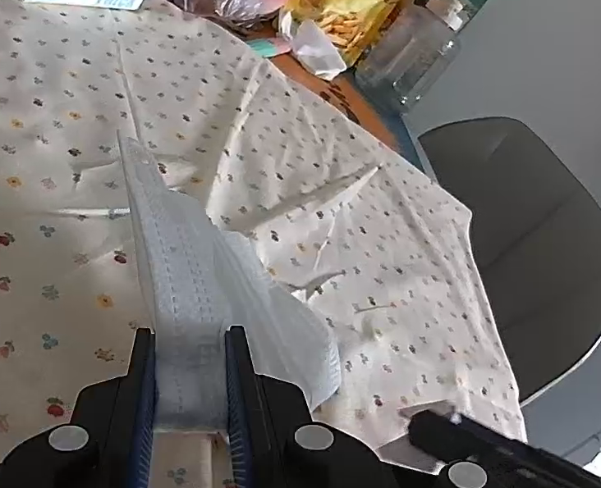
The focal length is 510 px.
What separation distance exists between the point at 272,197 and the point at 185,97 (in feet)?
0.38

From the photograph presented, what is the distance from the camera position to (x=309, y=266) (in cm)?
34.0

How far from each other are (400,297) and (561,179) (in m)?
0.63

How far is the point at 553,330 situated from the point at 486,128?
0.37 m

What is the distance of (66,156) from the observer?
10.03 inches

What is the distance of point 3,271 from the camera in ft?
0.60

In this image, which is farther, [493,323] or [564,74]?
[564,74]

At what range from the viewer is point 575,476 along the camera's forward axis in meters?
0.21

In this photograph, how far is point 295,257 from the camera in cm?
33.3

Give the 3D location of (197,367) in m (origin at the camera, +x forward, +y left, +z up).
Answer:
(0.118, 0.024, -0.030)

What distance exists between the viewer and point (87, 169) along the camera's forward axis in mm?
259

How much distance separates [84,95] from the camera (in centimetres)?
30.7

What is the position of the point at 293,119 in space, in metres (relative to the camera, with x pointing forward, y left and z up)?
(0.515, 0.005, 0.129)

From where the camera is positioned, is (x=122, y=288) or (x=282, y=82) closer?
(x=122, y=288)

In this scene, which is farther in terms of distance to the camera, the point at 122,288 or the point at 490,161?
the point at 490,161

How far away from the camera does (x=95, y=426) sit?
7.8 cm

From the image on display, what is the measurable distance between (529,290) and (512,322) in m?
0.06
